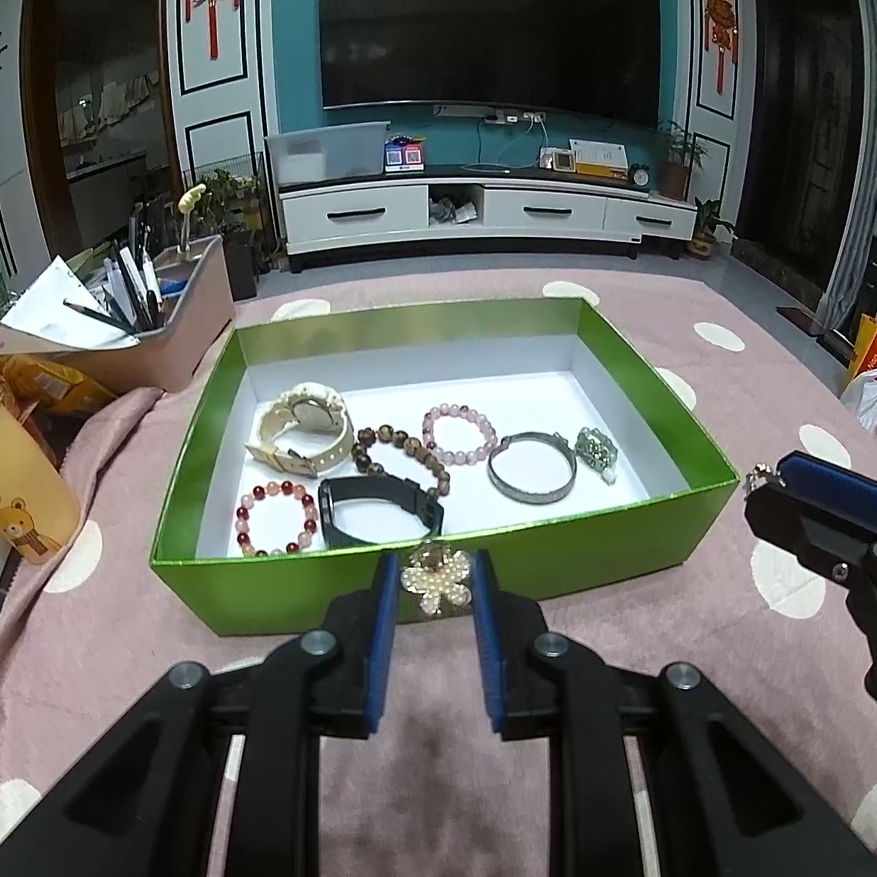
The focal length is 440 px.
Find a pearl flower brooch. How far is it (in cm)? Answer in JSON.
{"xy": [436, 584], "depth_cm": 11.6}
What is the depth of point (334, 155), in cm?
143.2
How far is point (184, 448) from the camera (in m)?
0.201
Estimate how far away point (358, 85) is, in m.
1.387
